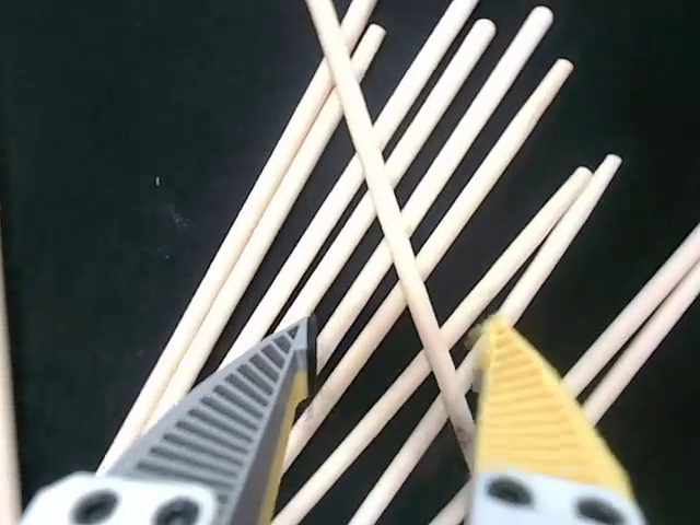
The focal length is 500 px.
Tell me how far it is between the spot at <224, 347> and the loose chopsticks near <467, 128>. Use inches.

The spot at <224, 347> and the loose chopsticks near <467, 128> are 3.5 in apart.

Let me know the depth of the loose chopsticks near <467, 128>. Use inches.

The range from the camera to the loose chopsticks near <467, 128> is 5.1 in.

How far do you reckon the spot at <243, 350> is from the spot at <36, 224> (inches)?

The straight-line distance between the spot at <243, 350> and the spot at <36, 224> is 2.5 in.

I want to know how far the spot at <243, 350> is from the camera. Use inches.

The spot at <243, 350> is at a depth of 5.3 in.

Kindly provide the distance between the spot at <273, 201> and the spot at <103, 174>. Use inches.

The real-world distance between the spot at <273, 201> and the spot at <103, 174> is approximately 1.8 in.

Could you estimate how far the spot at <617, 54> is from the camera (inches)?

The distance between the lens and the spot at <617, 54> is 5.1 in.

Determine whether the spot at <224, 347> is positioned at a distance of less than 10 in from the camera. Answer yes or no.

Yes.

